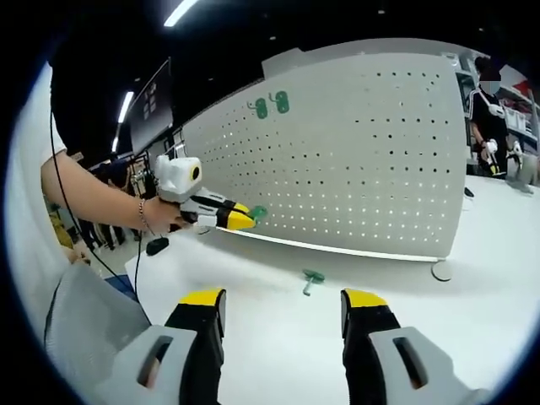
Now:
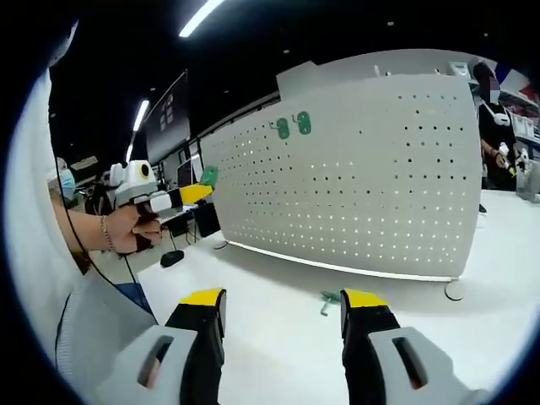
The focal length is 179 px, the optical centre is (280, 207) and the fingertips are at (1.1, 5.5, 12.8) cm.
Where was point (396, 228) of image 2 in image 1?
[378, 205]
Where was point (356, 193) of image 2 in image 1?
[335, 170]
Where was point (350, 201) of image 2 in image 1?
[329, 178]
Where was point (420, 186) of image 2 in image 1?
[402, 162]
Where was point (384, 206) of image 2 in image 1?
[364, 182]
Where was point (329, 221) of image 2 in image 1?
[309, 199]
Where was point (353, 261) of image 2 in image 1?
[336, 239]
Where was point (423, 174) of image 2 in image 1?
[404, 150]
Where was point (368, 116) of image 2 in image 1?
[346, 94]
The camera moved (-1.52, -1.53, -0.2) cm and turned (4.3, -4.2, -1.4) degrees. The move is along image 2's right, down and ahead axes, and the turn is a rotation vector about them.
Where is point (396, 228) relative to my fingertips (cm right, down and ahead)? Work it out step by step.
In image 1: (378, 205)
Lens distortion: too large to triangulate
Estimated depth ≈ 26.8 cm
Right of the camera ≈ 20.7 cm
Down from the camera ≈ 3.7 cm
Offset = (right, down, depth) - fingertips = (20.7, 3.7, 26.8) - (1.1, 5.5, 12.8) = (19.6, -1.8, 14.0) cm
Is that point where the fingertips would close? no
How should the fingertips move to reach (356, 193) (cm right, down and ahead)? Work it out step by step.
In image 1: (335, 170)
Lens distortion: small
Corrected for the turn = (335, 170) rotated by (-4.3, 4.2, 1.4) degrees = (350, 185)
Parallax in y = 185 - 193 = -8 px, too small to triangulate
Estimated depth ≈ 29.8 cm
Right of the camera ≈ 13.5 cm
Down from the camera ≈ -2.5 cm
Offset = (right, down, depth) - fingertips = (13.5, -2.5, 29.8) - (1.1, 5.5, 12.8) = (12.4, -8.0, 17.0) cm
Is that point where the fingertips would close? no
